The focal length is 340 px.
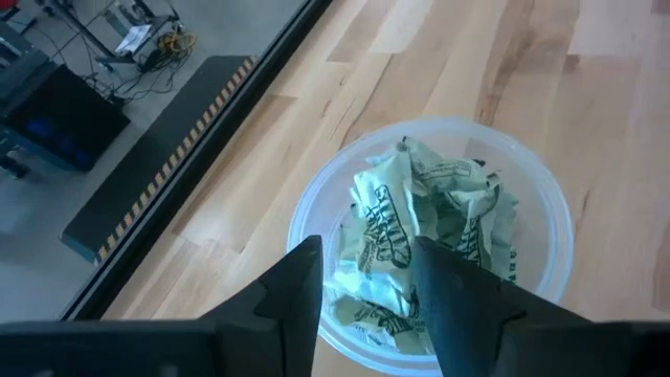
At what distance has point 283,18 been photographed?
2246 millimetres

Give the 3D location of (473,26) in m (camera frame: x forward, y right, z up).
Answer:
(0.306, 0.123, 0.150)

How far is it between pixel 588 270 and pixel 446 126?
11.0 centimetres

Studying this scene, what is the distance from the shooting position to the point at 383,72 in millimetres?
316

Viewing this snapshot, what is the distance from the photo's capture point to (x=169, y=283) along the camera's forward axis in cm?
27.2

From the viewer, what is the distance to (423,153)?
0.140m

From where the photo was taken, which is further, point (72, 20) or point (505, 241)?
point (72, 20)

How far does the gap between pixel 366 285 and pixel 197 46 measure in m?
2.819

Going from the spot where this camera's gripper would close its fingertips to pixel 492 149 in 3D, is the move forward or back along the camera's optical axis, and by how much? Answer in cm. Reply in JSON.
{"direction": "forward", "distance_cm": 3.0}

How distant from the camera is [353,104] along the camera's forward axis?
1.010 feet

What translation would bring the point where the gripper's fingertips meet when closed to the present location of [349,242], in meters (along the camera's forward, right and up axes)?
(0.020, -0.006, 0.000)

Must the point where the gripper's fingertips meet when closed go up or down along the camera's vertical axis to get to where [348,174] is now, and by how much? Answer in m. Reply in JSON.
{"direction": "up", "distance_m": 0.027}

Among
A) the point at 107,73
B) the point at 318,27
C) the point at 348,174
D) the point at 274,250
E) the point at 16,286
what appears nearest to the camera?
the point at 348,174

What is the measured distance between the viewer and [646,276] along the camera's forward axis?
16.4cm

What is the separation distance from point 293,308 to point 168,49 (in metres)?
3.077

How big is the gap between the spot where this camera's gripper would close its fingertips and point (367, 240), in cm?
1.3

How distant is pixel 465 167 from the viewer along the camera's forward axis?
13.3 cm

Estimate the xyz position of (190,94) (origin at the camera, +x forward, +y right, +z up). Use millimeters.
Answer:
(2138, -938, 613)

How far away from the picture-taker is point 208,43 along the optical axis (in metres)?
2.448

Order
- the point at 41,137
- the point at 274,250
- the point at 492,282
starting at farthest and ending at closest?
the point at 41,137
the point at 274,250
the point at 492,282

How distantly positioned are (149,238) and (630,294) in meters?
0.339

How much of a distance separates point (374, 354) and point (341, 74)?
28.1 cm

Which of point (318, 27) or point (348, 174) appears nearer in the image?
point (348, 174)

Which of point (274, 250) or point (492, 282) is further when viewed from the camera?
point (274, 250)

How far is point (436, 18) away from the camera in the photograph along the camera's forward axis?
332mm

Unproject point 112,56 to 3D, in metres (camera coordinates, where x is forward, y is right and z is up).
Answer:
(2.600, -1.748, 1.051)

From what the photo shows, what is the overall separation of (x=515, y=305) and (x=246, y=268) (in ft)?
0.716
